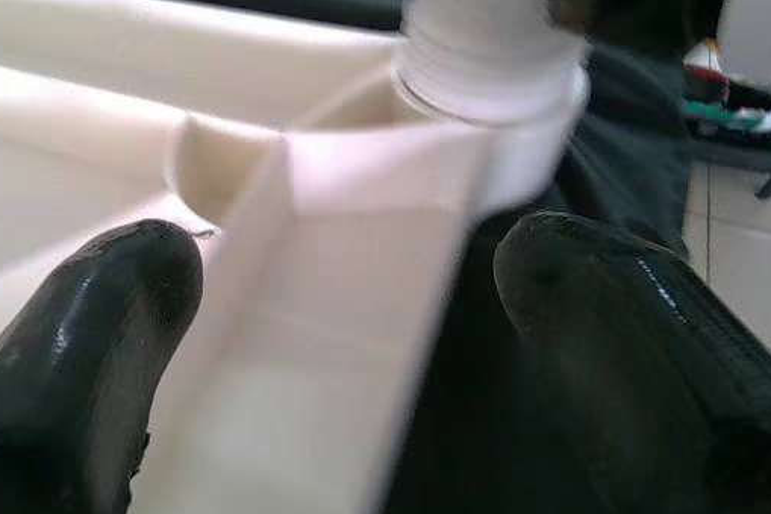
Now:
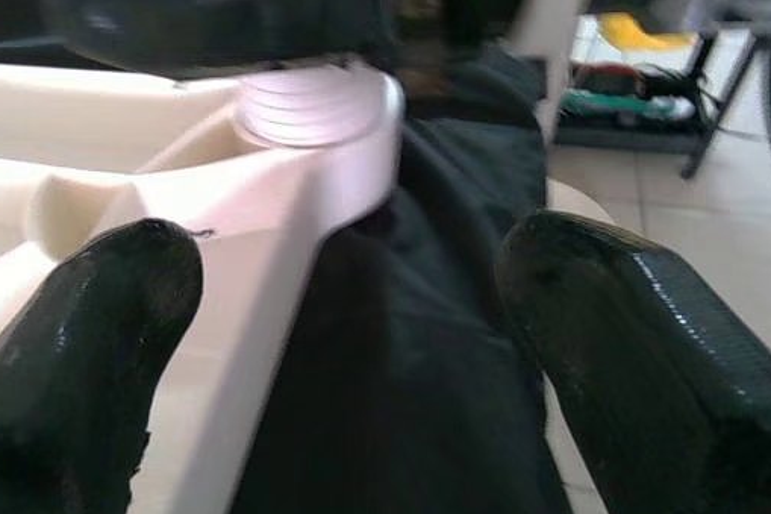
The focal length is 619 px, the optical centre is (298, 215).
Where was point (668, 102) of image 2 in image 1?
[756, 115]
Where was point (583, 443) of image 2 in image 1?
on the gripper
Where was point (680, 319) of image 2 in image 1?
on the gripper
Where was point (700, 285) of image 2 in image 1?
on the gripper
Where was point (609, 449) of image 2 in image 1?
on the gripper
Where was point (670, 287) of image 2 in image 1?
on the gripper
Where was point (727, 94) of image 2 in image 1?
out of view
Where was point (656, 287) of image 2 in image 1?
on the gripper
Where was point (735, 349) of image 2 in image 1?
on the gripper
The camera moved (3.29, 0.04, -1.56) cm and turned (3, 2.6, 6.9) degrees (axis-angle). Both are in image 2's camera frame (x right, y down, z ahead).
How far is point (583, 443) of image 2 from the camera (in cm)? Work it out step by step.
Same point in image 1: it moves with the camera, so can't triangulate
Depth ≈ 8.1 cm
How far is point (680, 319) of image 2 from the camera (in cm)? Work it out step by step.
Same point in image 1: it moves with the camera, so can't triangulate
Depth ≈ 6.4 cm
